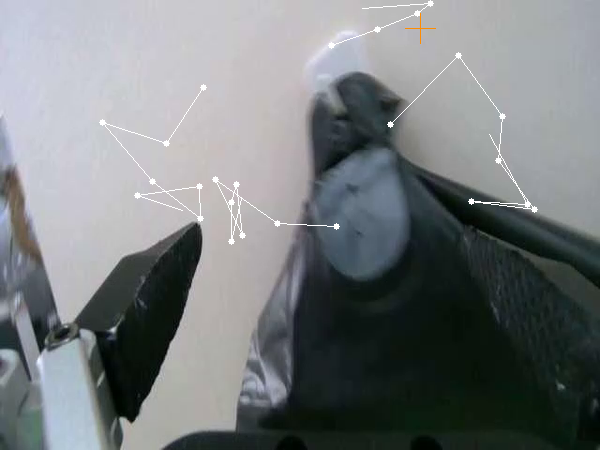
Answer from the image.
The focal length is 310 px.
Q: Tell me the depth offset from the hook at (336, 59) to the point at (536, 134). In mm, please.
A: Approx. -58 millimetres.
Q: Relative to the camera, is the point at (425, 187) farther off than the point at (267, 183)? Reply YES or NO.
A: NO.
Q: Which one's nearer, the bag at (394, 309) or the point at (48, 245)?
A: The bag at (394, 309).
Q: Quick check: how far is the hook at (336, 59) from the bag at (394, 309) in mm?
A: Approx. 167 millimetres.
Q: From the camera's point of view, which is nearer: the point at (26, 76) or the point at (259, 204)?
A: The point at (259, 204).
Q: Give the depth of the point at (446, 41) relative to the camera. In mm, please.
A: Approx. 225 millimetres.
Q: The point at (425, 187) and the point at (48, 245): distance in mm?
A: Approx. 631 millimetres.
